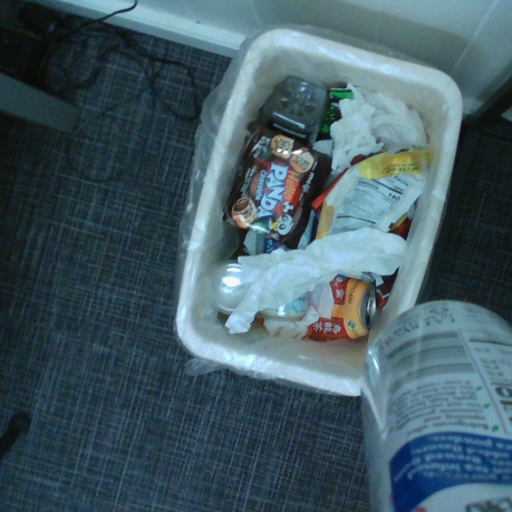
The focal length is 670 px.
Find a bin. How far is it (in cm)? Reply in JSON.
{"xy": [279, 54], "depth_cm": 64.2}
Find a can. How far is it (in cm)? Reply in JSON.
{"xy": [346, 306], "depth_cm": 72.3}
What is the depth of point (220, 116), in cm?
63.9
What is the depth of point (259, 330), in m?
0.703
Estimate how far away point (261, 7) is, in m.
0.777
